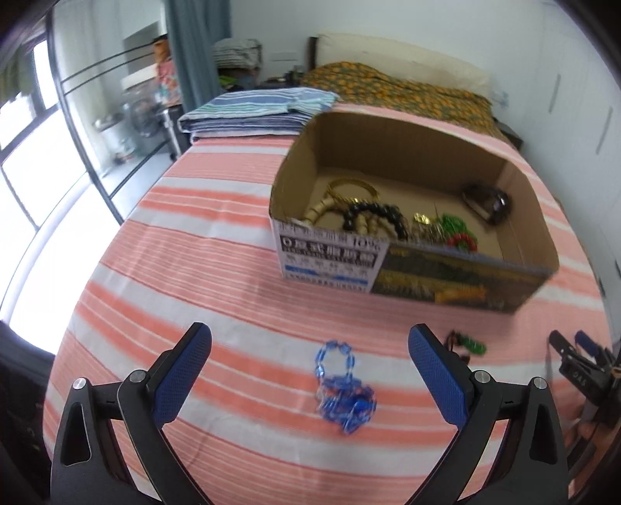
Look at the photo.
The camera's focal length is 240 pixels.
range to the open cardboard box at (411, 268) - 0.18 m
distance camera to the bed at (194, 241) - 0.27 m
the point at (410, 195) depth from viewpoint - 0.31 m
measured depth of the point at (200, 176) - 0.35 m
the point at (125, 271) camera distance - 0.24 m
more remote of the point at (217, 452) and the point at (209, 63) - the point at (209, 63)
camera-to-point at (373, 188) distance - 0.30 m
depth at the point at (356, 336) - 0.20 m
